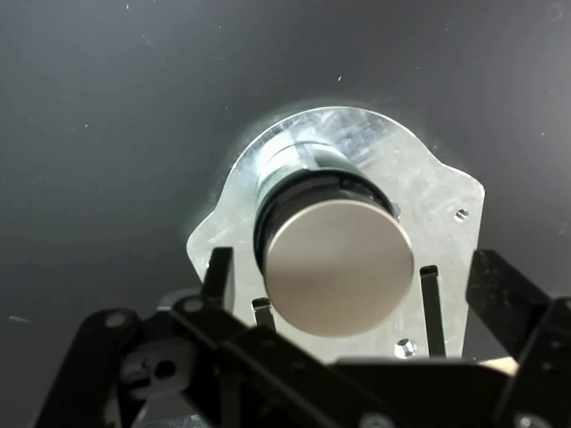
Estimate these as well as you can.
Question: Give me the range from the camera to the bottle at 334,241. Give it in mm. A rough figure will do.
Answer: Depth: 154 mm.

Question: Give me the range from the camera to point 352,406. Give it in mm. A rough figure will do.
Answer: Depth: 73 mm.

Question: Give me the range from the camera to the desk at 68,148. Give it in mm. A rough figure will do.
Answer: Depth: 275 mm.

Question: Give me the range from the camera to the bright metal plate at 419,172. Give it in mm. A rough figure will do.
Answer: Depth: 268 mm.

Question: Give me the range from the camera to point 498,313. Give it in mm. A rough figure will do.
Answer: Depth: 141 mm.

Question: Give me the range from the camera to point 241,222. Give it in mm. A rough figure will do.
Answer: Depth: 273 mm.

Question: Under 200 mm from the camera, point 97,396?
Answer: Yes

